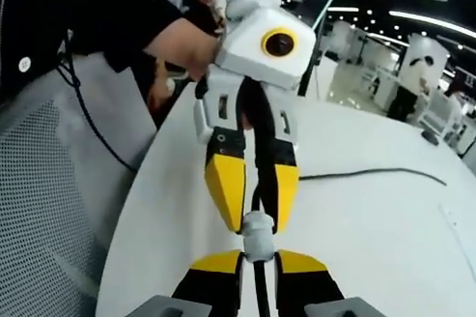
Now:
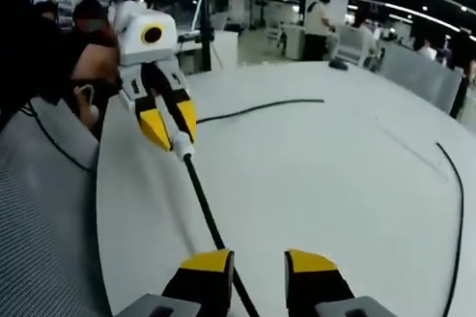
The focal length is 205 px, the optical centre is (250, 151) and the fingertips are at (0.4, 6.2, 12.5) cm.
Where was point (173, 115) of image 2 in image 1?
[260, 173]
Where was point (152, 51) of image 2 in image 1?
[267, 67]
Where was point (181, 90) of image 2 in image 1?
[287, 143]
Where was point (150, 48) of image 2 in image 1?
[266, 62]
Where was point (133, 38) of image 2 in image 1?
[250, 35]
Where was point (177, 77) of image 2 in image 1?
[286, 119]
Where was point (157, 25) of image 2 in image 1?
[291, 34]
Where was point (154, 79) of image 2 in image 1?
[252, 108]
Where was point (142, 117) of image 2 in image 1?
[214, 162]
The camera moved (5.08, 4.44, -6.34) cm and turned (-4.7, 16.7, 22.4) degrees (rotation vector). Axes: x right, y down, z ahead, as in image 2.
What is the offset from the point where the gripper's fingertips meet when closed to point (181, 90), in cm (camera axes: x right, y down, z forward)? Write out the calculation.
In image 1: (287, 143)
Lens distortion: too large to triangulate
Depth ≈ 22.4 cm
Right of the camera ≈ -8.2 cm
Down from the camera ≈ -7.2 cm
Offset = (right, down, depth) - fingertips = (-8.2, -7.2, 22.4) - (0.4, 6.2, 12.5) = (-8.6, -13.4, 9.9) cm
If I closed now, would that point be between the fingertips? no
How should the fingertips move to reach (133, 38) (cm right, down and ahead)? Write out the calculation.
In image 1: (250, 35)
Lens distortion: too large to triangulate
Depth ≈ 18.1 cm
Right of the camera ≈ -13.5 cm
Down from the camera ≈ -13.1 cm
Offset = (right, down, depth) - fingertips = (-13.5, -13.1, 18.1) - (0.4, 6.2, 12.5) = (-13.9, -19.3, 5.6) cm
If I closed now, would that point be between the fingertips? no
